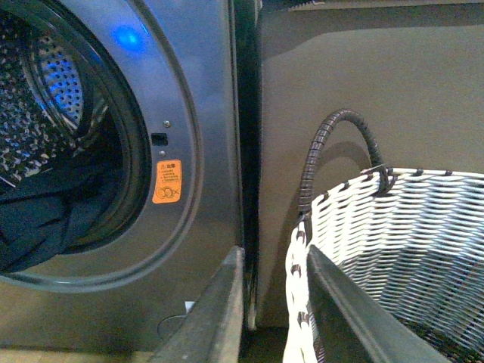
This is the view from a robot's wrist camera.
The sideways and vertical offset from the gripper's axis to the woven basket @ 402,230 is 20 centimeters right and 17 centimeters down.
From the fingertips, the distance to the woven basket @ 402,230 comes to 35 centimeters.
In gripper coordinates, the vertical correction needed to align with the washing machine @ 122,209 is 16 centimeters down.
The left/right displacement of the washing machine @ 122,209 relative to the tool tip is 17 centimeters left.
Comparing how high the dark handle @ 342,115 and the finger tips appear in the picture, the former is higher.
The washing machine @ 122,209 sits 40 centimeters from the camera.
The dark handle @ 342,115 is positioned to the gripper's right.
